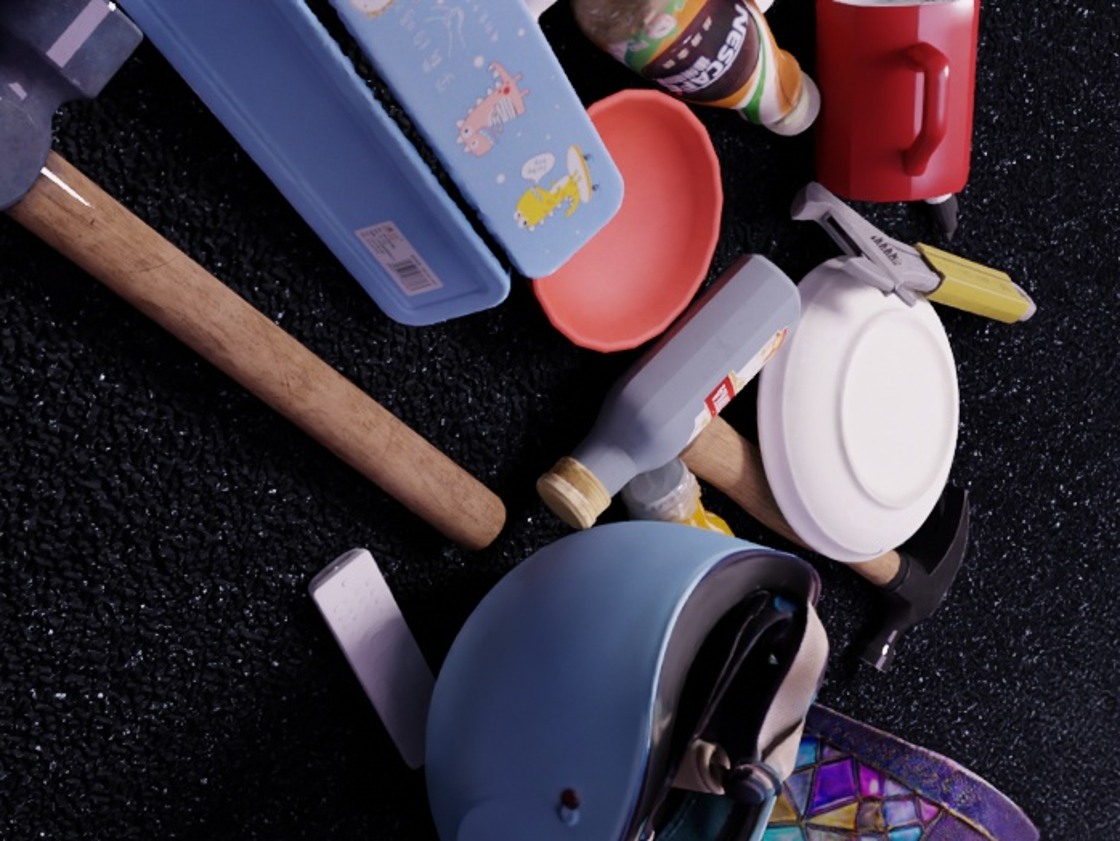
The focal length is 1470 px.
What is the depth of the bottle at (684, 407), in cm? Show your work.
Opposite edges: (783, 272), (558, 516)
Physical span parallel to the image plane ≈ 17.0 cm
Span in the image = √((783 - 558)² + (516 - 272)²) = 332 px
Depth = focal length · physical span / span in the image = 1470 · 17.0 / 332 = 75.3 cm
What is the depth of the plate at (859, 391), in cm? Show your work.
Opposite edges: (842, 258), (842, 561)
Physical span parallel to the image plane ≈ 17.9 cm
Span in the image = 561 - 258 = 303 px
Depth = focal length · physical span / span in the image = 1470 · 17.9 / 303 = 86.8 cm
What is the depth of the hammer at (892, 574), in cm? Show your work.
Opposite edges: (717, 417), (911, 630)
Physical span parallel to the image plane ≈ 17.9 cm
Span in the image = √((911 - 717)² + (630 - 417)²) = 288 px
Depth = focal length · physical span / span in the image = 1470 · 17.9 / 288 = 91.4 cm
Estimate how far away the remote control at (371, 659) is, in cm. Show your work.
Opposite edges: (317, 573), (423, 764)
Physical span parallel to the image plane ≈ 10.7 cm
Span in the image = √((423 - 317)² + (764 - 573)²) = 218 px
Depth = focal length · physical span / span in the image = 1470 · 10.7 / 218 = 72.2 cm
